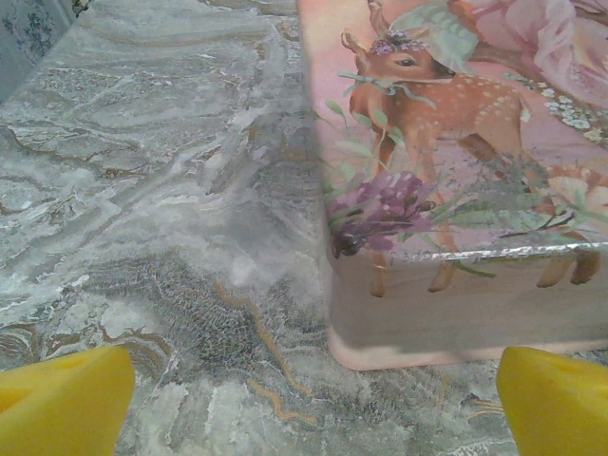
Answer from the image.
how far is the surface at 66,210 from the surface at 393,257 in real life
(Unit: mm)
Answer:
179
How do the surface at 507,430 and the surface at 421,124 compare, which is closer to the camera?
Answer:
surface at 421,124
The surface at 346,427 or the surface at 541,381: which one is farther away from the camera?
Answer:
surface at 346,427
